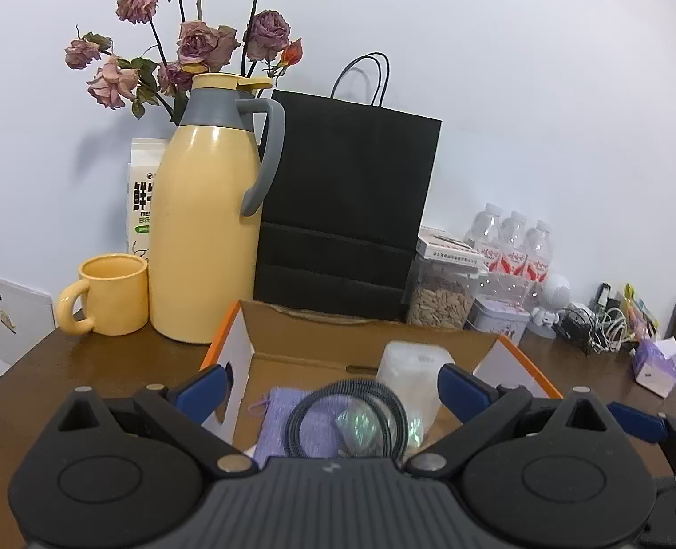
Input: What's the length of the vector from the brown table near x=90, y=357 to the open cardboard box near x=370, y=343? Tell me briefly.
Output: Looks like 0.324 m.
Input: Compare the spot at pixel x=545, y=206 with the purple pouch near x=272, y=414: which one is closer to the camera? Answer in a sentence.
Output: The purple pouch near x=272, y=414 sits closer.
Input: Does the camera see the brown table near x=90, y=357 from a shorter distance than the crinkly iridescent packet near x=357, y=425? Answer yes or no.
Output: no
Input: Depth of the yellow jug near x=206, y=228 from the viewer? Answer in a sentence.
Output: It's about 0.327 m away.
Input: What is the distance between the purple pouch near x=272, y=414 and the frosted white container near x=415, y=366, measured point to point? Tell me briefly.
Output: Estimated: 0.130 m.
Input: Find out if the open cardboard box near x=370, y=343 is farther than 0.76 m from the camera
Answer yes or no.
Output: no
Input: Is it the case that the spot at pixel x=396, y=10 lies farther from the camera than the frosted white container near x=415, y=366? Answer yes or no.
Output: yes
